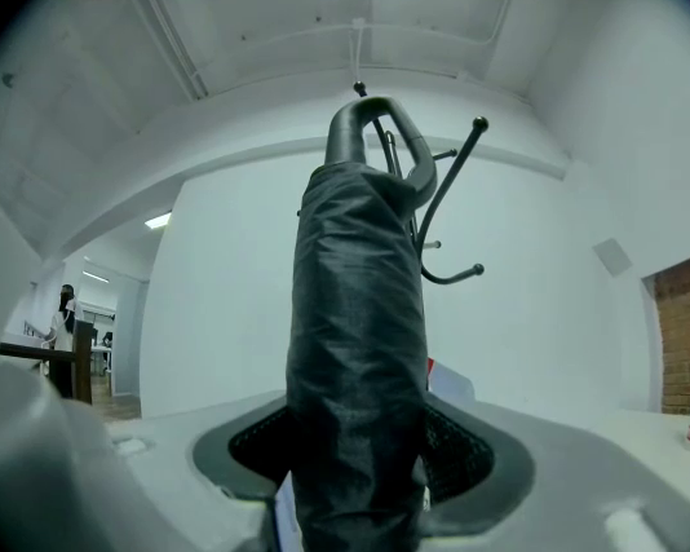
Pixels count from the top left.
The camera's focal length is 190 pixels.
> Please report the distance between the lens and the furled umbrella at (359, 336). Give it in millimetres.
That's 75 millimetres.
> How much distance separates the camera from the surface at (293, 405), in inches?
It's about 3 inches away.
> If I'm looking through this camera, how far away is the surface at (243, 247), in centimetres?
It's 76 centimetres away.
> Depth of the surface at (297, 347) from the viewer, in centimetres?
Close to 8 centimetres.
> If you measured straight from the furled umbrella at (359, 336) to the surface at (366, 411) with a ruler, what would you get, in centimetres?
Roughly 3 centimetres.
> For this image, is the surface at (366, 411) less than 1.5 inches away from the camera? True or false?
False.
